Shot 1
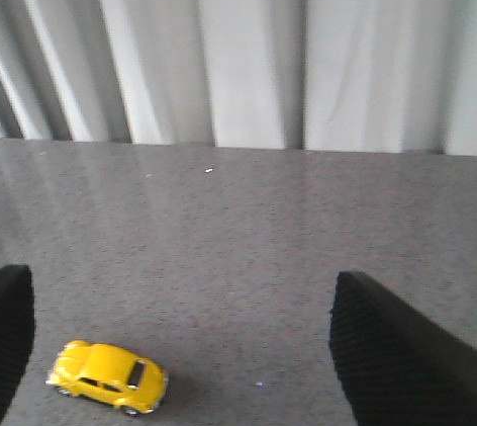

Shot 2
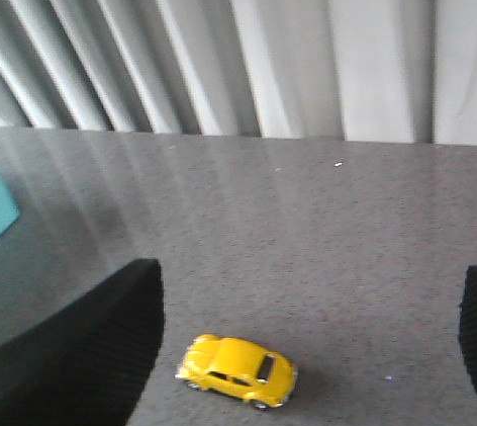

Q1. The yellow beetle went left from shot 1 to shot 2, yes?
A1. No

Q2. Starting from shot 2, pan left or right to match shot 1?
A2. Right

